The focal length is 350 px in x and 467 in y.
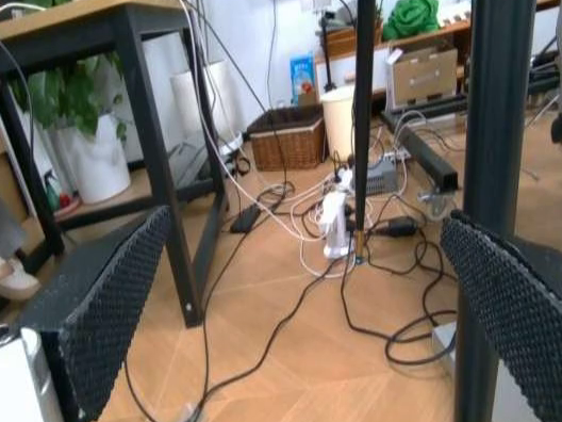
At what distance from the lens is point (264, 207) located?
5.426 feet

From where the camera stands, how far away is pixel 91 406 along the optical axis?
8.7 cm

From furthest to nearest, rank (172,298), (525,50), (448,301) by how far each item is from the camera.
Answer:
1. (172,298)
2. (448,301)
3. (525,50)

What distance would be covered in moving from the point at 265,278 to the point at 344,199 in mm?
342

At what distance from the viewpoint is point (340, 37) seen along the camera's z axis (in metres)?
2.181

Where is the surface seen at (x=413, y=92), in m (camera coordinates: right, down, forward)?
(0.797, -0.531, 2.074)

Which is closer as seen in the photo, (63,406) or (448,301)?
(63,406)

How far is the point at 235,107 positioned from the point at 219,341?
1659 millimetres

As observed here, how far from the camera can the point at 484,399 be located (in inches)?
14.71

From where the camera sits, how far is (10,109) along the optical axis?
1.529 m

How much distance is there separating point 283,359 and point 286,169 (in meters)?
1.201

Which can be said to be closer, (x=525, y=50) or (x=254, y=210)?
(x=525, y=50)

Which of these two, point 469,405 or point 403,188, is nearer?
point 469,405

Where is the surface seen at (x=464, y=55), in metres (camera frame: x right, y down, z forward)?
(1.163, -0.733, 2.184)

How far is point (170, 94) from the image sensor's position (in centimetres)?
263.5

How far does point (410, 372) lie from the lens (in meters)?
0.791

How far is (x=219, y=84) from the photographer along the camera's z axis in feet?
7.341

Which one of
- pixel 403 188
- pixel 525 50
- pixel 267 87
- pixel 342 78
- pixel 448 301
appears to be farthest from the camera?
pixel 267 87

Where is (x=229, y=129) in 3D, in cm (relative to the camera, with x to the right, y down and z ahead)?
(-34.2, -40.7, 232.3)

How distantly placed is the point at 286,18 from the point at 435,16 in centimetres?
97.8

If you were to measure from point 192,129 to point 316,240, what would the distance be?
4.169 ft

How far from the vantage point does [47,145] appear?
2.279 m

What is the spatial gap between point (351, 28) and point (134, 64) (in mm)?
1653
